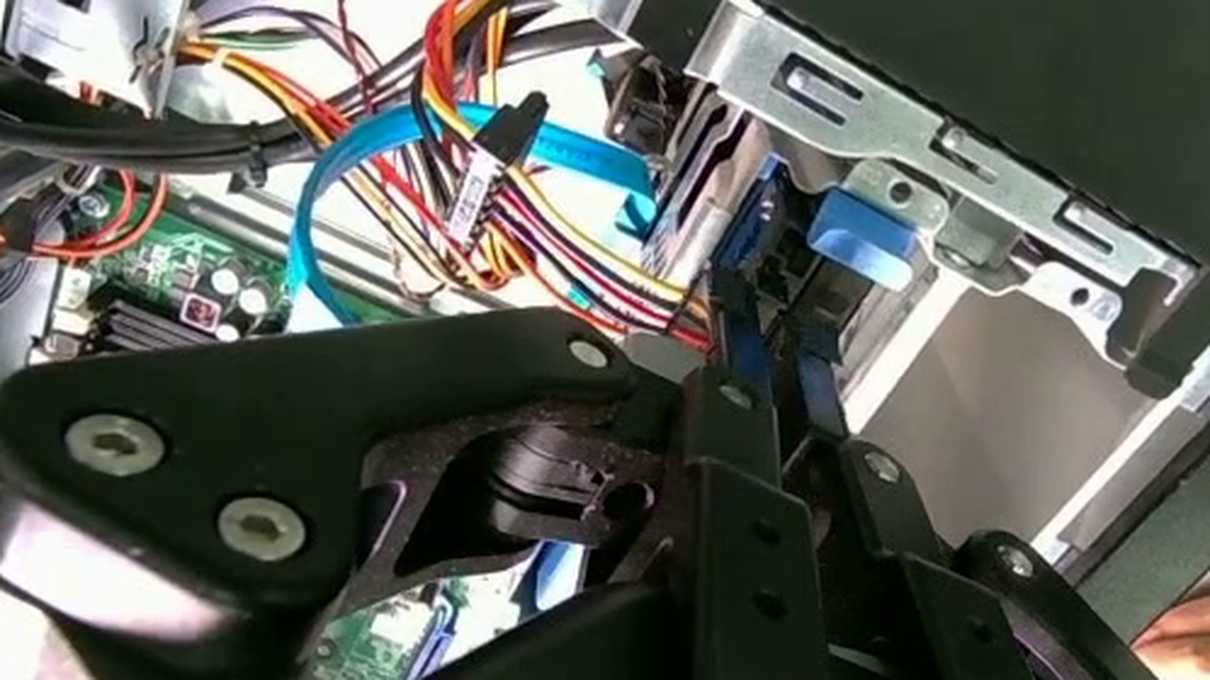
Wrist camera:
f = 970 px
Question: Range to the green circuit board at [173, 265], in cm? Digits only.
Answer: 30.6

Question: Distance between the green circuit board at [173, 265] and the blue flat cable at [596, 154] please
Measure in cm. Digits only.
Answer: 18.3

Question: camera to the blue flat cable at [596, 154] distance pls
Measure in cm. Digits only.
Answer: 19.8

